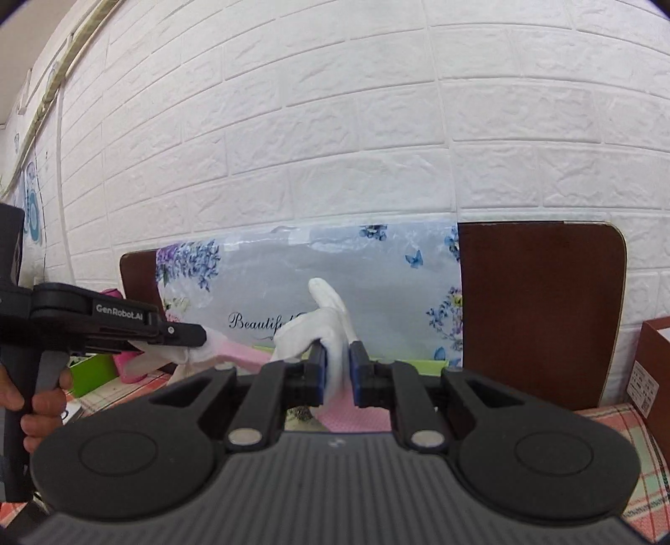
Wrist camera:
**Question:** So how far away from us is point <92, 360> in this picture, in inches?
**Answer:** About 19.1 inches

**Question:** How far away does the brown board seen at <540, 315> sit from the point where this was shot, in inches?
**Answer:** About 11.6 inches

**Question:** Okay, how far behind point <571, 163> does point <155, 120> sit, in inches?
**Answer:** About 7.5 inches

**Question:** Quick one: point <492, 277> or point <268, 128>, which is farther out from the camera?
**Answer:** Point <268, 128>

